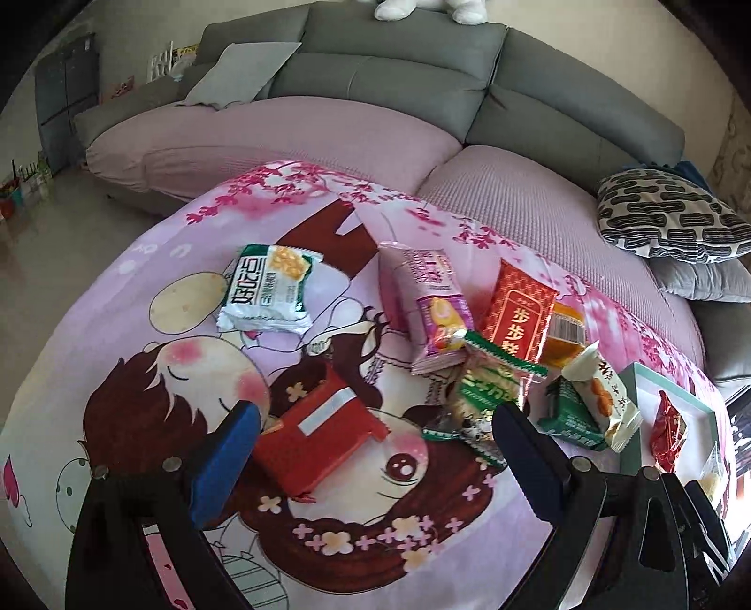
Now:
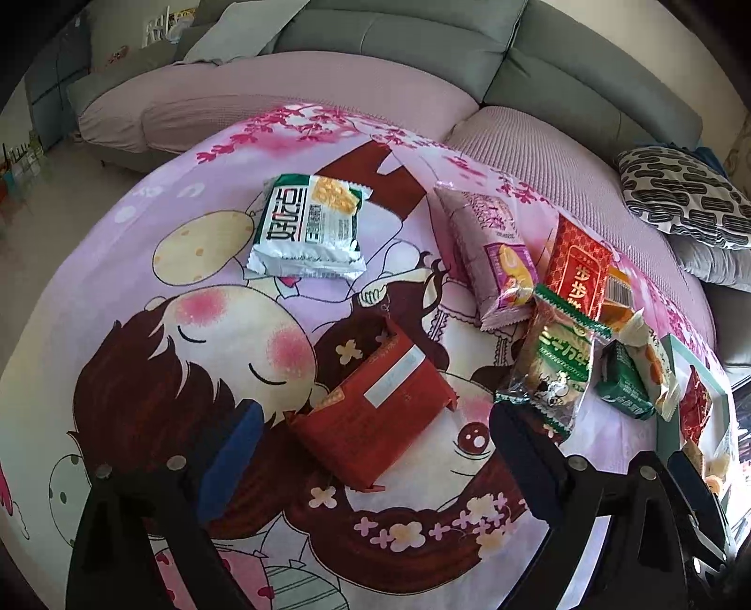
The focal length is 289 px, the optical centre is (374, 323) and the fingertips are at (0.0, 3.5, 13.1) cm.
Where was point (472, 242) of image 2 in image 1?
[408, 296]
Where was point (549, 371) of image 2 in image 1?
[473, 410]
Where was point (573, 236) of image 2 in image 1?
[513, 281]
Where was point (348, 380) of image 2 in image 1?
[287, 414]
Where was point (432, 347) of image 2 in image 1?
[366, 389]
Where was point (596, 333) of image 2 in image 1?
[530, 373]
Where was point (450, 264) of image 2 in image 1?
[391, 316]
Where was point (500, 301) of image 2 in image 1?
[429, 348]
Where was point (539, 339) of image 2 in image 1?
[462, 382]
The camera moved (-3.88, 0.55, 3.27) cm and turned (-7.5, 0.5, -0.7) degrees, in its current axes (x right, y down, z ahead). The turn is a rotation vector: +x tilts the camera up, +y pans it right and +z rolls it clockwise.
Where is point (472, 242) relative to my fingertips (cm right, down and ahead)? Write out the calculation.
Same point in image 1: (408, 296)
Lens distortion: too large to triangulate
Estimated depth ≈ 16.8 cm
Right of the camera ≈ 6.2 cm
Down from the camera ≈ -5.0 cm
From the fingertips = (right, down, depth) − fingertips = (6.2, -5.0, 16.8) − (0.0, 3.5, 13.1) = (6.2, -8.5, 3.7) cm
Between the fingers? no
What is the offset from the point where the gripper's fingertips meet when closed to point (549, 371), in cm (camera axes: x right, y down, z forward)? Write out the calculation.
Same point in image 1: (473, 410)
Lens distortion: too large to triangulate
Estimated depth ≈ 13.8 cm
Right of the camera ≈ 9.8 cm
Down from the camera ≈ 2.7 cm
From the fingertips = (right, down, depth) − fingertips = (9.8, 2.7, 13.8) − (0.0, 3.5, 13.1) = (9.8, -0.8, 0.7) cm
Between the fingers? no
